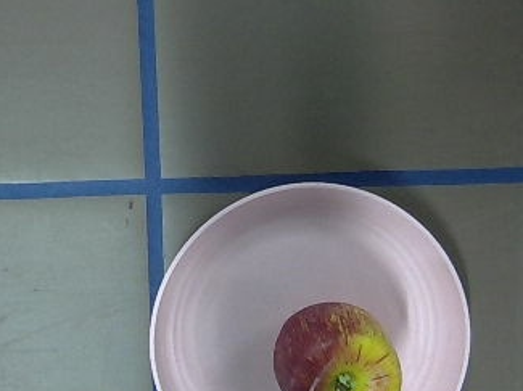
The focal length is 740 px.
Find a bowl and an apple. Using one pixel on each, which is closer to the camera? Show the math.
Bowl: pixel (292, 246), depth ≈ 47.0 cm
Apple: pixel (335, 356), depth ≈ 41.2 cm
Depths: 41.2 < 47.0
Closer to the camera: apple
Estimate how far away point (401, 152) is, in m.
0.471
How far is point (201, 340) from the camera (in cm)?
47.5
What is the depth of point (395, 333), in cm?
47.7
